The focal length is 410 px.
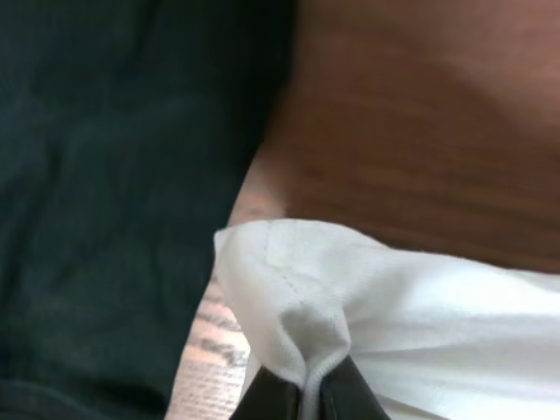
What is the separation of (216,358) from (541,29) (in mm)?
187

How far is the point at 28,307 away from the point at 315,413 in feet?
0.508

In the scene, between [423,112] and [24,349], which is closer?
[423,112]

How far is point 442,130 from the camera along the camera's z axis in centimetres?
15.6

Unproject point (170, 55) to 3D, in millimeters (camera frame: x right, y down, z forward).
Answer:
(-41, -58, 158)

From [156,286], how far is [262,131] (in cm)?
7.8

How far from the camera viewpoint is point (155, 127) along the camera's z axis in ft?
0.534

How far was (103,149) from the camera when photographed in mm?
166

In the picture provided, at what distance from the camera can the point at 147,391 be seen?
0.186m

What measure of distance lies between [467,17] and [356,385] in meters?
0.142

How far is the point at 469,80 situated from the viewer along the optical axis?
0.499 feet

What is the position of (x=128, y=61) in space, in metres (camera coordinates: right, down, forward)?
(-0.057, -0.056, 0.159)

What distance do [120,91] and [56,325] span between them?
10.2 cm

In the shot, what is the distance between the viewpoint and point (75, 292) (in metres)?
0.178

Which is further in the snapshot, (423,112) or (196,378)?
(196,378)

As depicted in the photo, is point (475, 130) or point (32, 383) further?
point (32, 383)

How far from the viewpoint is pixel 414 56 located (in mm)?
153

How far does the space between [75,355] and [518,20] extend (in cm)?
22.5

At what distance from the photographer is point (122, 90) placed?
0.161 meters

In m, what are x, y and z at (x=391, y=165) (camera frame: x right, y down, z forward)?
(0.044, -0.018, 0.161)

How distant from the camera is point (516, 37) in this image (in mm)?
148
